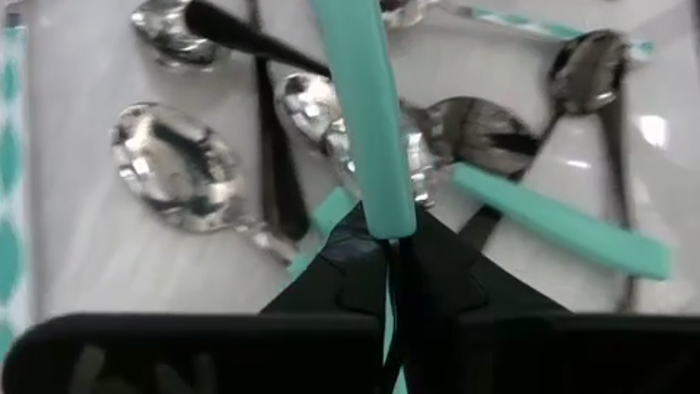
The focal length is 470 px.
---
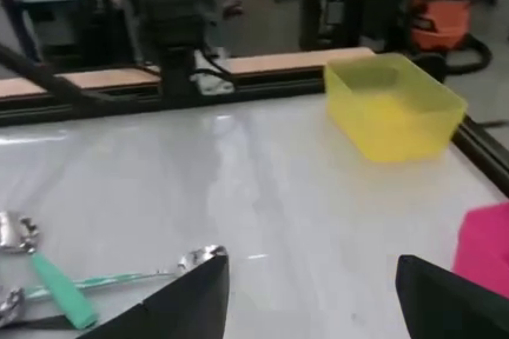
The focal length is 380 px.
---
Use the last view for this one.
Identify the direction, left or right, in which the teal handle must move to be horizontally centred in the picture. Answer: Right
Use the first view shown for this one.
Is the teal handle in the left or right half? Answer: Right
